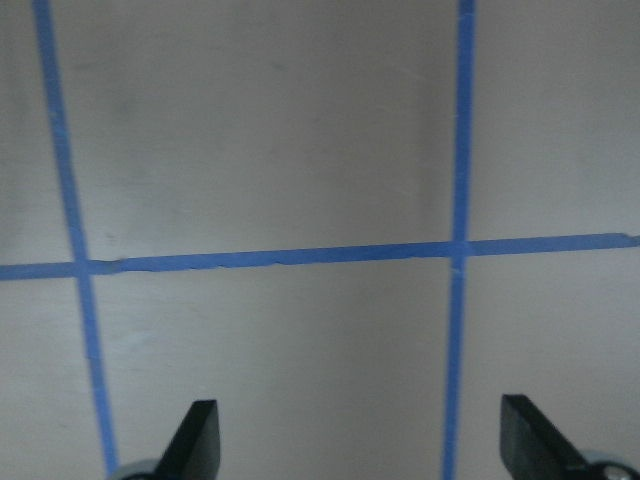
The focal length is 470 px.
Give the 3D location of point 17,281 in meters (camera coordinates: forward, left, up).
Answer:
(0.296, 0.194, -0.026)

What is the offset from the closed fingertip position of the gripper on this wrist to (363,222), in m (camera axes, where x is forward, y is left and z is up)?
(0.131, -0.014, 0.069)

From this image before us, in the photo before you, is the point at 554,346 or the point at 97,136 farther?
the point at 554,346

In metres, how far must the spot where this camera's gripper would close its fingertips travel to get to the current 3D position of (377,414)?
0.178

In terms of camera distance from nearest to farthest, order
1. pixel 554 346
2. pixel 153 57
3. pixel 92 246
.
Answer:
pixel 153 57
pixel 92 246
pixel 554 346

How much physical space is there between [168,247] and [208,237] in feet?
0.086

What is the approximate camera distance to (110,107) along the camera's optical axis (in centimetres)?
27.2

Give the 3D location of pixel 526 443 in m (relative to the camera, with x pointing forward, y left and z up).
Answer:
(0.126, -0.056, -0.055)

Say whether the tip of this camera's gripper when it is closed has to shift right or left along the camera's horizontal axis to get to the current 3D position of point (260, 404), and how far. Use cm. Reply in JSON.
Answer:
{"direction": "left", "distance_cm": 5.4}

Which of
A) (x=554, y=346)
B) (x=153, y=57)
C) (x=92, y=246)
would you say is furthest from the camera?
(x=554, y=346)

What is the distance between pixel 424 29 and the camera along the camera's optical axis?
266 millimetres

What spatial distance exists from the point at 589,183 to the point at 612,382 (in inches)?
5.64

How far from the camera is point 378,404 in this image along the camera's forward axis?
1.056 ft

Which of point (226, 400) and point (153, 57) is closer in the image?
point (153, 57)

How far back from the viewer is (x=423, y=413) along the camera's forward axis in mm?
324

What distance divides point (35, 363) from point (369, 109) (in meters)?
0.273

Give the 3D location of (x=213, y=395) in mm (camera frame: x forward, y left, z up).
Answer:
(317, 74, -106)

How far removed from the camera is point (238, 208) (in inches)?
11.33

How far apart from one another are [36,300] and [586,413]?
1.252 ft

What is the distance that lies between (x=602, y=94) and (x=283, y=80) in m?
0.190

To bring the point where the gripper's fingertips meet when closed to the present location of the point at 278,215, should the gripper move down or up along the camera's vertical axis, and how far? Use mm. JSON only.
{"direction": "up", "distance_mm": 73}

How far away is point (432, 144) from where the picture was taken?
28.1 cm

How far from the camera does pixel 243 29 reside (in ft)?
0.866

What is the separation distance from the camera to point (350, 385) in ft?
1.043

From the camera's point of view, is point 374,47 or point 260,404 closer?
point 374,47

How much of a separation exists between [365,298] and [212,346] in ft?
0.349

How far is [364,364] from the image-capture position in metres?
0.314
